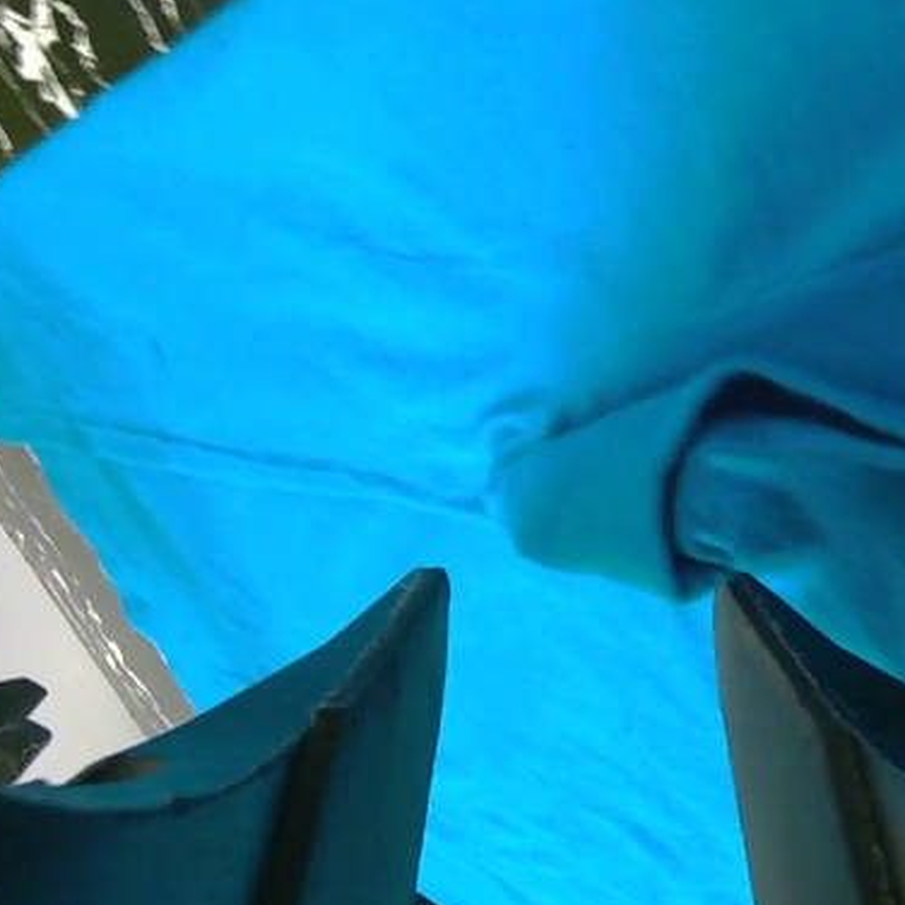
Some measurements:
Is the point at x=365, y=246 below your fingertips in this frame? no
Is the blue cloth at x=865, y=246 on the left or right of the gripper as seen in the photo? right
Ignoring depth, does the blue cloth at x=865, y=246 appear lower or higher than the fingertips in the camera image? higher
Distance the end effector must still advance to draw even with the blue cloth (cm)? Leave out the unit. 1.8
